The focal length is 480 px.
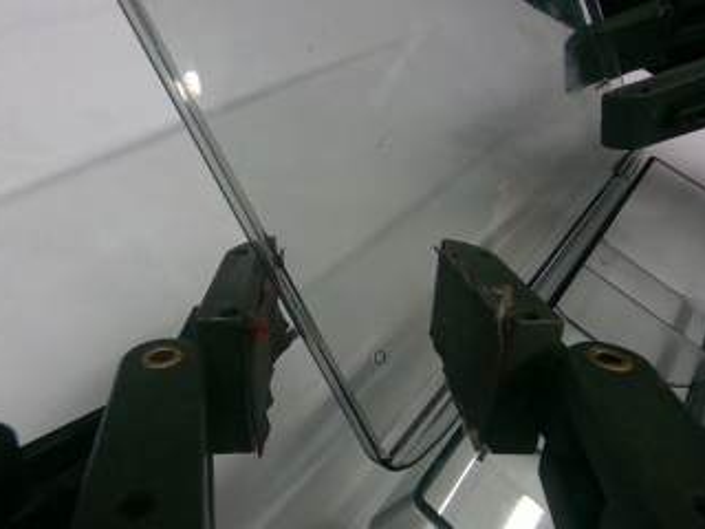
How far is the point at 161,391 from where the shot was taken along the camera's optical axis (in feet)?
0.204

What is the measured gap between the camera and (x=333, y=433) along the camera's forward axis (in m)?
0.141

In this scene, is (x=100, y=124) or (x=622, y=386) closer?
(x=622, y=386)

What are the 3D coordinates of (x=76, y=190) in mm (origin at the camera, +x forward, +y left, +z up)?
(167, 102, 27)

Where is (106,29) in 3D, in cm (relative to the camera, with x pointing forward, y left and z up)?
(23.3, 12.6, 12.1)

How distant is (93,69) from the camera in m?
0.211

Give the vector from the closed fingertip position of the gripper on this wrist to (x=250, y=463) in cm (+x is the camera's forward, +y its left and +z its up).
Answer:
(1.6, 2.9, -4.8)

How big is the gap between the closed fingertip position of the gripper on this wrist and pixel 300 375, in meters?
0.049

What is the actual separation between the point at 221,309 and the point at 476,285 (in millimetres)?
45

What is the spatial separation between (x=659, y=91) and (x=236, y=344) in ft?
0.537

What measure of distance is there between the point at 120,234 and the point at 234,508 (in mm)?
98

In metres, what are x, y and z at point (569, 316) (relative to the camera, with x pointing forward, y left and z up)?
(0.194, -0.084, -0.020)

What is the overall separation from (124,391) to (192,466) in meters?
0.018

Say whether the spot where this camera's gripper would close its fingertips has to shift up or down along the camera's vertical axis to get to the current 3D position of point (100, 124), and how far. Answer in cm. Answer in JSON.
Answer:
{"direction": "up", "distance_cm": 6.5}

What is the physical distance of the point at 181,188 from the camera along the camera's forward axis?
0.182 meters

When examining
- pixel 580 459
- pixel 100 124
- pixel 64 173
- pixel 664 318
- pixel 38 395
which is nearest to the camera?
pixel 580 459

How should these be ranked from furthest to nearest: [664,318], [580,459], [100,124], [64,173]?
[664,318] > [100,124] > [64,173] > [580,459]

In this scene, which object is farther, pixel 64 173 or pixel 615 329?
pixel 615 329

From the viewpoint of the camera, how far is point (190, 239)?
6.64 inches

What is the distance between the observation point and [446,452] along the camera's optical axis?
0.282 ft

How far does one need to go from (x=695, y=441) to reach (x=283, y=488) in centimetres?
9.9

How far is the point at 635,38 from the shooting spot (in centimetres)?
19.7

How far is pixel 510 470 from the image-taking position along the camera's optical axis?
5.83 inches

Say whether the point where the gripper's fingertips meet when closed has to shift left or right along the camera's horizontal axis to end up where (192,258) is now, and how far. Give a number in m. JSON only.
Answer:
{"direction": "left", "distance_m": 0.057}

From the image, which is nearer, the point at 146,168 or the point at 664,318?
the point at 146,168

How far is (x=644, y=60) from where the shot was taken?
0.669 ft

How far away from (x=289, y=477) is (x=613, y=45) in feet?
0.670
